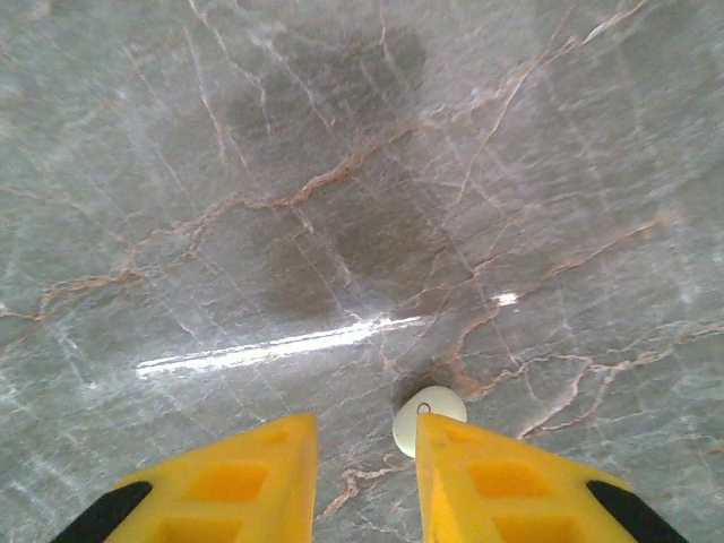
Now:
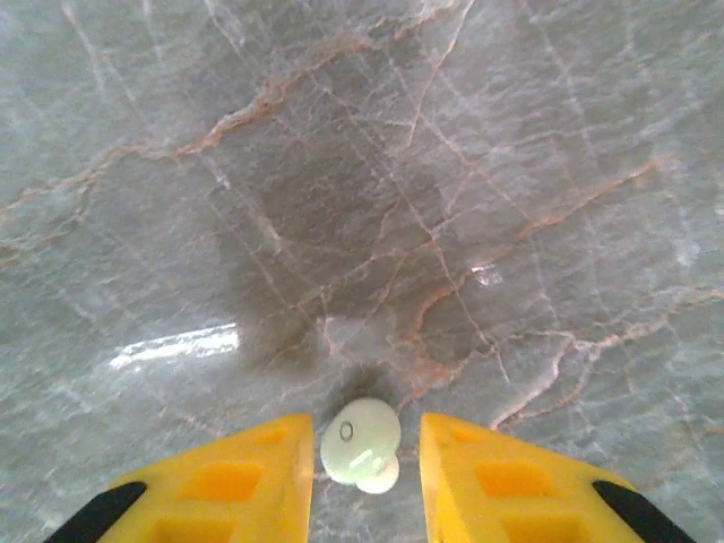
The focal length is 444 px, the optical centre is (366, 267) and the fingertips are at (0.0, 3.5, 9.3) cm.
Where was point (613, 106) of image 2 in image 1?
[626, 174]
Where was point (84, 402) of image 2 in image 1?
[177, 402]
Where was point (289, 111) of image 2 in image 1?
[365, 174]
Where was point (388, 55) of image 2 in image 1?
[446, 133]
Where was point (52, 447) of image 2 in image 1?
[145, 439]
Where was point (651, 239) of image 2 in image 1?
[658, 280]
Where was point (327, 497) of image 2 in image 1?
[371, 494]
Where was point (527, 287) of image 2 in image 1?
[552, 318]
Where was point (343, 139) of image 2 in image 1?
[406, 196]
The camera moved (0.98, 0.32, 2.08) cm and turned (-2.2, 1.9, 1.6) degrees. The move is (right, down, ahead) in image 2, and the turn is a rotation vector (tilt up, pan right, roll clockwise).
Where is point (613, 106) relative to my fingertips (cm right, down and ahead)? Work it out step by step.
In image 1: (626, 174)
Lens distortion: small
With the camera's turn undone = (626, 174) rotated by (2.2, -1.9, -1.6) degrees = (606, 151)
Disparity in y = 151 − 106 = 45 px
Pixels from centre = 151 − 267 = -116 px
Depth = (focal length × move down − pixels from centre × move ahead) / disparity = (444 × 0.32 − (-116) × 2.08) / 45 = (142.08 − (-241.28)) / 45 = 383.36 / 45 = 8.5 cm
Right of the camera = (x − centre x) × depth / focal length = (613 − 366) × 8.5 / 444 = 4.7 cm
Down from the camera = (y − centre y) × depth / focal length = (106 − 267) × 8.5 / 444 = -3.1 cm
Offset = (right, down, depth) − fingertips = (4.7, -3.1, 8.5) − (0.0, 3.5, 9.3) = (4.7, -6.6, -0.8) cm
Would closing now pinch that exact spot? no
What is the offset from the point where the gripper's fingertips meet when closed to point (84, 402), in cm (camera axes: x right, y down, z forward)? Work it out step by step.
In image 1: (177, 402)
Lens distortion: small
With the camera's turn undone = (177, 402) rotated by (2.2, -1.9, -1.6) degrees = (165, 391)
Disparity in x = 165 − 84 = 81 px
Pixels from centre = 165 − 366 = -201 px
Depth = (focal length × move right − pixels from centre × move ahead) / disparity = (444 × 0.98 − (-201) × 2.08) / 81 = (435.12 − (-418.08)) / 81 = 853.2 / 81 = 10.5 cm
Right of the camera = (x − centre x) × depth / focal length = (84 − 366) × 10.5 / 444 = -6.7 cm
Down from the camera = (y − centre y) × depth / focal length = (402 − 267) × 10.5 / 444 = 3.2 cm
Offset = (right, down, depth) − fingertips = (-6.7, 3.2, 10.5) − (0.0, 3.5, 9.3) = (-6.7, -0.3, 1.2) cm
Would closing now pinch that exact spot? no
